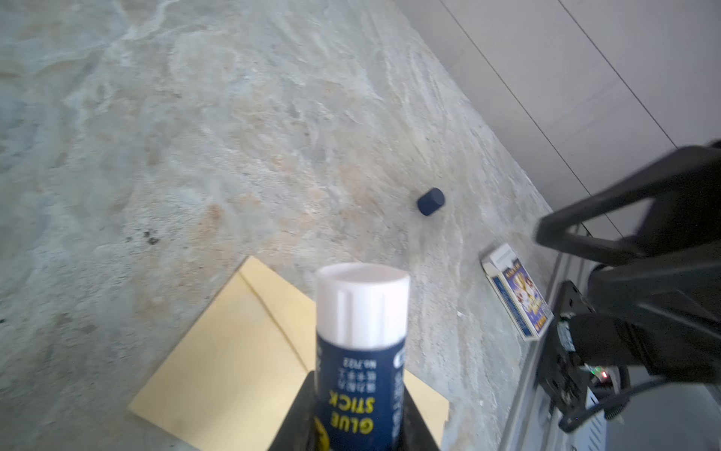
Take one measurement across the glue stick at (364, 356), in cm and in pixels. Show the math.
Real size ~ 2.2 cm
Edge pixels: (316, 356), (404, 357)
Apparent size = sqrt((404 - 316)**2 + (357 - 356)**2) = 88 px
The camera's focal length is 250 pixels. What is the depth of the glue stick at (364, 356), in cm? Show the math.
Distance from the camera = focal length * real size / apparent size = 250 * 2.2 / 88 = 6.2 cm
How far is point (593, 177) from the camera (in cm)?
50.8
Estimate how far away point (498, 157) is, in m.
0.494
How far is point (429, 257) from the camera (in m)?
0.301
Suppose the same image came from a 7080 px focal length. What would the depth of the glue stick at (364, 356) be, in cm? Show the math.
Distance from the camera = focal length * real size / apparent size = 7080 * 2.2 / 88 = 177.0 cm
